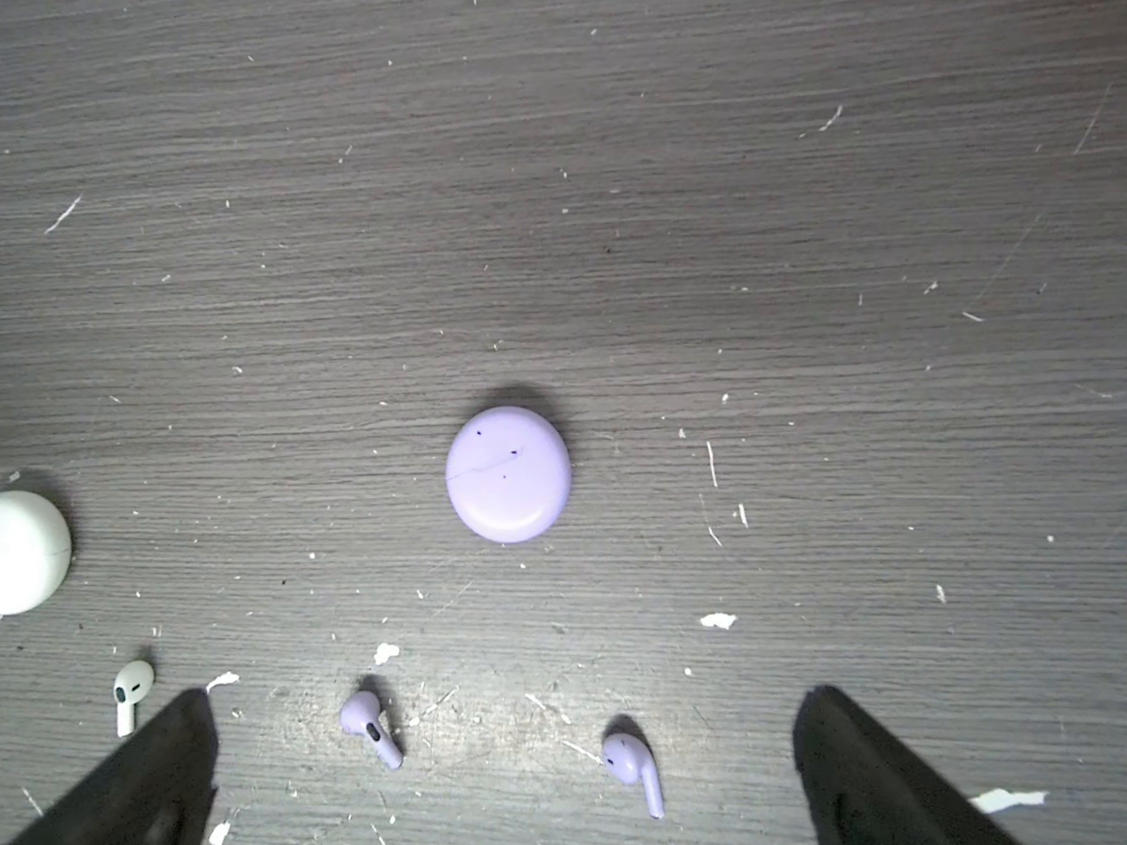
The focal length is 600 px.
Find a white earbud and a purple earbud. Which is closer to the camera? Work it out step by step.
White earbud: at (131, 688), depth ≈ 25.4 cm
Purple earbud: at (630, 761), depth ≈ 22.5 cm
Depths: 22.5 < 25.4
Closer: purple earbud
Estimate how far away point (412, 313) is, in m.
0.255
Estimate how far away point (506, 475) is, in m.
0.225
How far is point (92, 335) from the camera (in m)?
0.276
